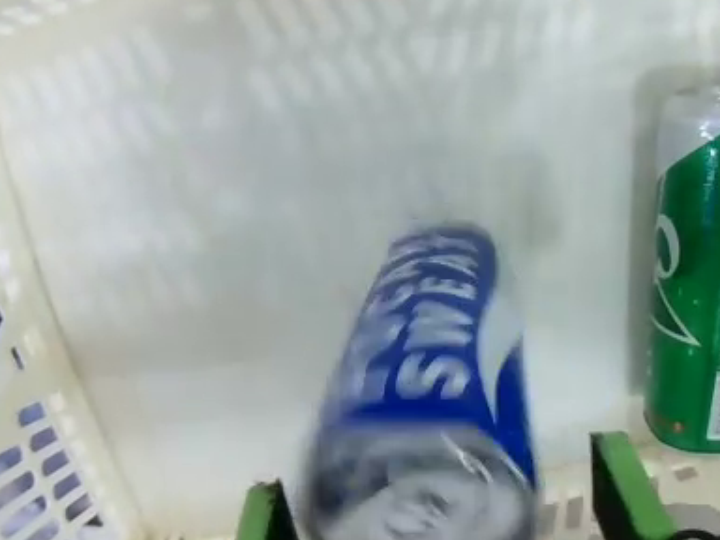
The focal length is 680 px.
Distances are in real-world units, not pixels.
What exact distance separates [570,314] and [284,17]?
15.5cm

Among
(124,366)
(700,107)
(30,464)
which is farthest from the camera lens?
(124,366)

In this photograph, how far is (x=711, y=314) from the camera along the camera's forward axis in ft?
0.694

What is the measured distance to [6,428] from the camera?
0.217m

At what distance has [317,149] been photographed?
23.4cm

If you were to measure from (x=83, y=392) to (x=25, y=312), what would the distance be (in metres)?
0.047

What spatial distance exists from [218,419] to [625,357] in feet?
0.563

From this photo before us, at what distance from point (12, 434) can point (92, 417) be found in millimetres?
55

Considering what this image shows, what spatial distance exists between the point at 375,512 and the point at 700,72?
0.195m

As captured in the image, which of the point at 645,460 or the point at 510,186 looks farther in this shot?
the point at 645,460

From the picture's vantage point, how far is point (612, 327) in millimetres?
261

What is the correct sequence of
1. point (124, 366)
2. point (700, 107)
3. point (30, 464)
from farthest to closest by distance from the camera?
point (124, 366)
point (30, 464)
point (700, 107)

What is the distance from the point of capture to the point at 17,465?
219mm

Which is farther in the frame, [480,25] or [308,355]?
[308,355]

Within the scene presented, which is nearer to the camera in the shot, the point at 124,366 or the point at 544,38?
the point at 544,38

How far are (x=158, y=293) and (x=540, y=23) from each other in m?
0.172

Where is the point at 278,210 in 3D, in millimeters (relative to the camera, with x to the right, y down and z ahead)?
(-29, -21, 243)

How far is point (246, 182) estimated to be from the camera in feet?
0.783

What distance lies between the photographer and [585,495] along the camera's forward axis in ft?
0.887

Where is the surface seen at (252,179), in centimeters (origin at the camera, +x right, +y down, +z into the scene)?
(-3.8, -3.2, 23.8)

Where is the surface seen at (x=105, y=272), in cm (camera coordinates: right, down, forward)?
(-9.9, 0.1, 25.1)

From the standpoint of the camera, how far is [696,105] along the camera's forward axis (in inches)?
7.83

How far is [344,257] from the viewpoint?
249 mm
